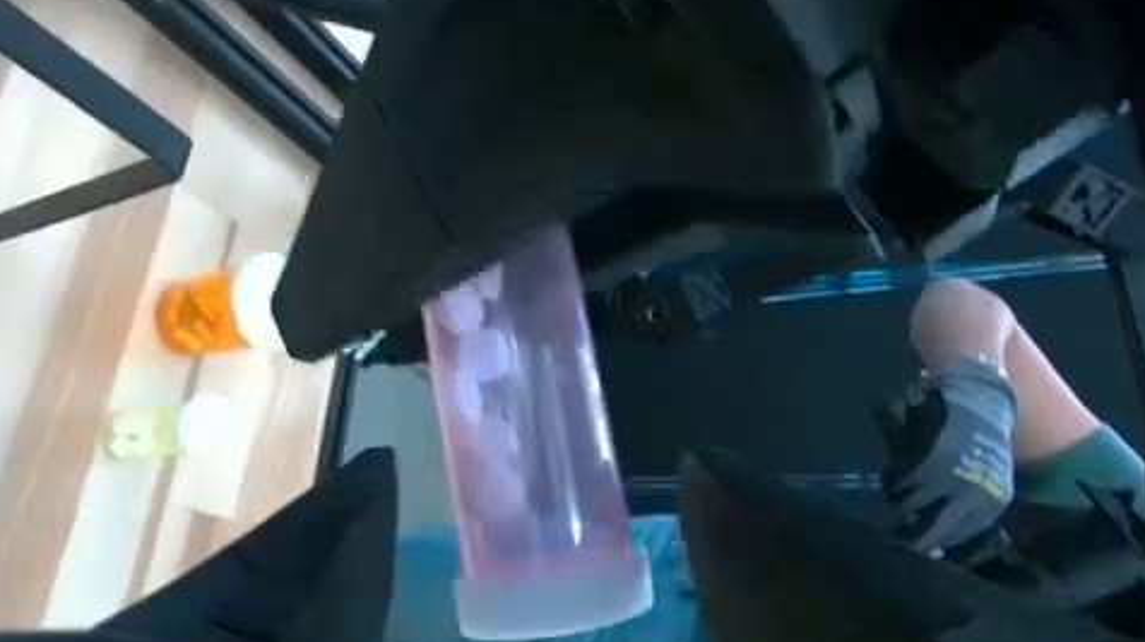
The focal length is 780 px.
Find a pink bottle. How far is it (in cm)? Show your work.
Location: (559, 578)
Edge pixels: (445, 458), (606, 419)
Size in the image = √((606 - 445)² + (458 - 419)²) = 166 px
Real size ≈ 2.2 cm
Depth = focal length × real size / size in the image = 780 × 2.2 / 166 = 10.3 cm
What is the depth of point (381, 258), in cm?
10.2
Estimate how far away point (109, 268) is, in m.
0.37
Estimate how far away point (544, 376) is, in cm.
10.3
